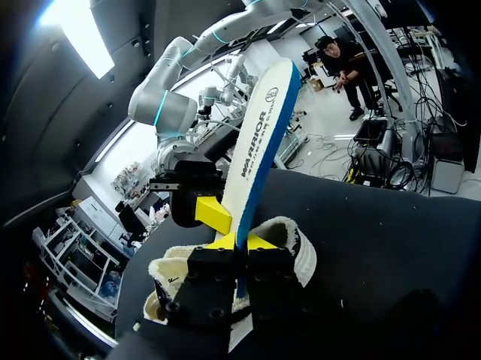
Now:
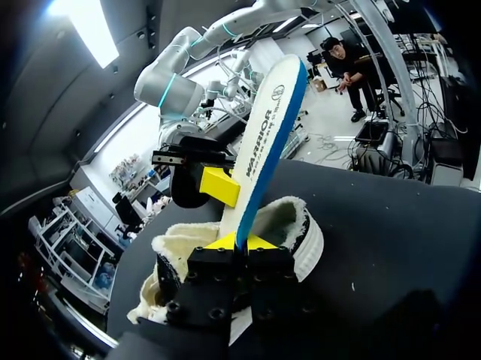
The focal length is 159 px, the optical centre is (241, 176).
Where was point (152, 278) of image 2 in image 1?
[154, 295]
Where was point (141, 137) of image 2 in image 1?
[141, 145]
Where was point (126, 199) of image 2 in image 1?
[129, 208]
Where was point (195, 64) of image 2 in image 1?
[189, 71]
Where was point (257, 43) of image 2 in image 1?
[252, 46]
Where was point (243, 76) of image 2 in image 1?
[239, 81]
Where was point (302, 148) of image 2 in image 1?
[302, 150]
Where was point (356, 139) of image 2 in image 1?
[355, 139]
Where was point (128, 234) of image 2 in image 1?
[132, 243]
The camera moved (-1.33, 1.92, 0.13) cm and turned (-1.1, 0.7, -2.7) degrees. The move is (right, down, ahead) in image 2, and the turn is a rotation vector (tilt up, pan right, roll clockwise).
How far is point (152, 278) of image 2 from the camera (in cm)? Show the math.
Same point in image 1: (154, 295)
Lens distortion: too large to triangulate
Depth by eye ≈ 10.6 cm
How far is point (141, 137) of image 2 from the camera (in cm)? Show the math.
Same point in image 1: (141, 145)
Lens distortion: too large to triangulate
Depth by eye ≈ 399.0 cm
